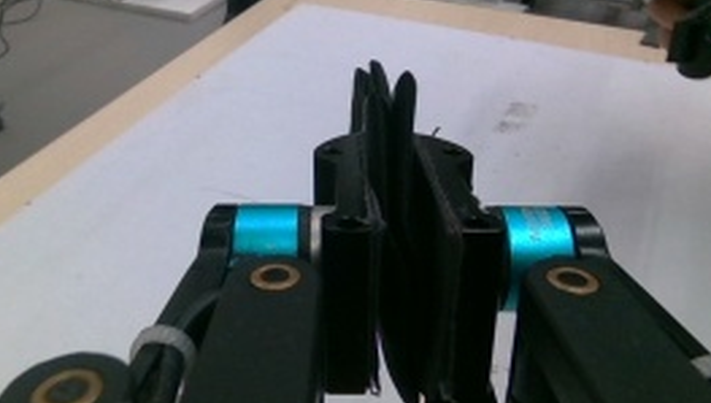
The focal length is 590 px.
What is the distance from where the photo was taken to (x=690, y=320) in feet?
1.114

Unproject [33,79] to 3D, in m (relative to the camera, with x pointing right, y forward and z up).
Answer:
(-1.048, 1.826, 0.395)

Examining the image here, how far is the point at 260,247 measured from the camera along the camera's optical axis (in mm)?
85

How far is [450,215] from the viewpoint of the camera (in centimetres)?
8.4

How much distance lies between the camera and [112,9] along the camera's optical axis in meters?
2.229

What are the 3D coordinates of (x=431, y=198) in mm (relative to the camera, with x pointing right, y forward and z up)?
(11, 89, 1)

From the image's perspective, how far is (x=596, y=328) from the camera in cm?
6.5

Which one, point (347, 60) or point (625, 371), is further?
point (347, 60)

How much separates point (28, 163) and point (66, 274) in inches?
5.71

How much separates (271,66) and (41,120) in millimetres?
1371

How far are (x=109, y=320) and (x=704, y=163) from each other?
1.411 feet

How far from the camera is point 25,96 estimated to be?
5.774 ft

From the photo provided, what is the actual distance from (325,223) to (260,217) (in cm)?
1.1

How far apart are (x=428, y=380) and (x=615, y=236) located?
338 mm

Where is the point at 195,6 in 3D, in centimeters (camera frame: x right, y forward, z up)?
(-60.7, 214.7, 74.0)

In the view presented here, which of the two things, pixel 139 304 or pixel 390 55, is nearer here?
pixel 139 304

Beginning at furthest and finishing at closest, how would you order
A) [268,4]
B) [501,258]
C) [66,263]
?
[268,4] → [66,263] → [501,258]

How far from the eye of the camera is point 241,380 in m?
0.057

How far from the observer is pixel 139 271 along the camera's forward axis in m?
0.371

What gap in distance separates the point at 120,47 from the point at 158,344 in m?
2.158

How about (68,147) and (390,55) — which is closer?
(68,147)

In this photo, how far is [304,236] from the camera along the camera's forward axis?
3.37 inches

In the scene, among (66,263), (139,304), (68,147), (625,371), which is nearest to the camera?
(625,371)
